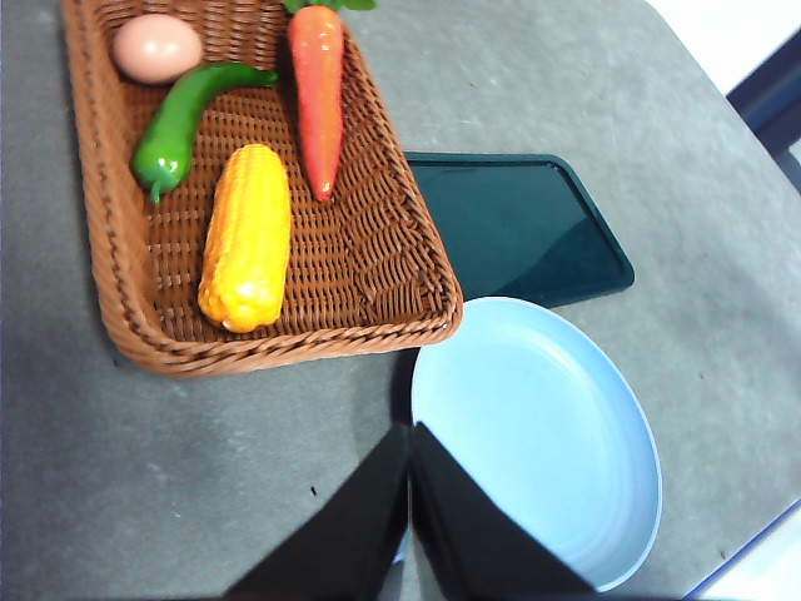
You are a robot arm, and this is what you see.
**If the items were listed from top to bottom as they appear in the image, would the green pepper at (182, 119) come after the corn?**
no

**If a hook dragged the green pepper at (182, 119) horizontally until it reached the nearer side edge of the picture, would it move left or right?**
left

